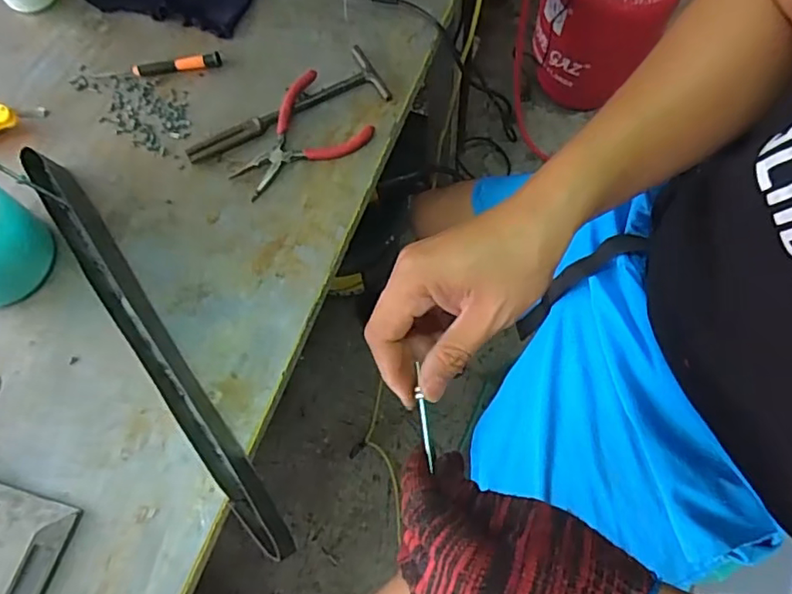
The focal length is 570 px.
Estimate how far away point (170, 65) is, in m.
0.636
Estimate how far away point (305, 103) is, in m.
0.614
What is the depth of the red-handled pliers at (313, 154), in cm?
60.4
